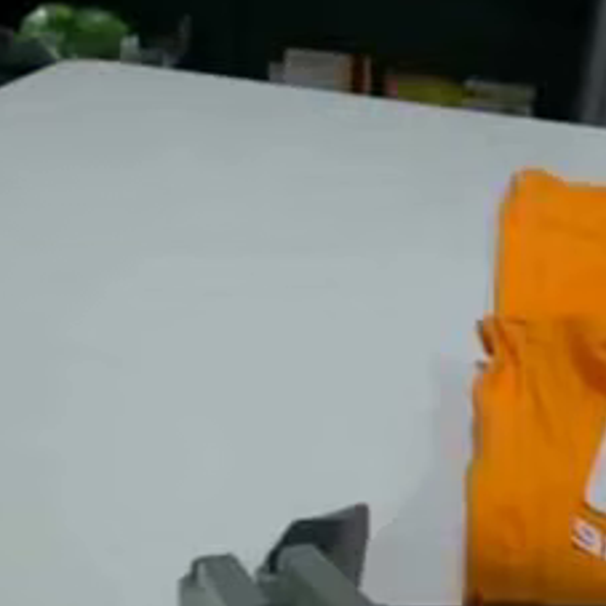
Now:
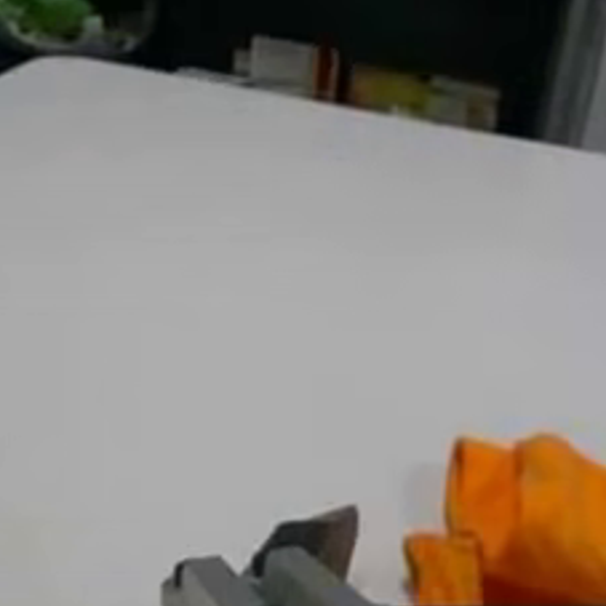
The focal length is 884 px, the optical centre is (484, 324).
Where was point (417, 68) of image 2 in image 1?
[451, 70]
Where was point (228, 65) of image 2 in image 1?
[263, 76]
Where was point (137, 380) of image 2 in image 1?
[139, 357]
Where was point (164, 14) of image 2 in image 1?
[198, 31]
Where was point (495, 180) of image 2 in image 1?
[519, 158]
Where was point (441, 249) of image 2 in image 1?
[462, 225]
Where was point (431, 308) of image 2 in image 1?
[449, 281]
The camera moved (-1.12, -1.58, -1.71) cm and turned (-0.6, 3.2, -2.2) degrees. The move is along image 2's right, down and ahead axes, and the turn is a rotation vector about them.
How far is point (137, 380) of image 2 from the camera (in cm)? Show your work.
Match in image 1: (139, 357)
Lens distortion: small
Without the rotation = (139, 357) rotated by (0.6, -3.2, 2.2) degrees = (80, 334)
Parallax in x = 80 - 137 = -57 px
Pixels from centre = 80 - 484 = -404 px
Depth = (focal length · move right - pixels from centre · move ahead) / parallax = (884 · (-1.12) - (-404) · (-1.71)) / (-57) = (-990.08 - 690.84) / (-57) = -1680.92 / (-57) = 29.5 cm
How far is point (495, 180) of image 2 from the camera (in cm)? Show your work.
Match in image 1: (519, 158)
Lens distortion: small
Without the rotation = (519, 158) rotated by (0.6, -3.2, 2.2) degrees = (476, 149)
Parallax in y = 149 - 180 = -31 px
Pixels from centre = 149 - 324 = -175 px
Depth = (focal length · move down - pixels from centre · move ahead) / parallax = (884 · (-1.58) - (-175) · (-1.71)) / (-31) = (-1396.72 - 299.25) / (-31) = -1695.97 / (-31) = 54.7 cm
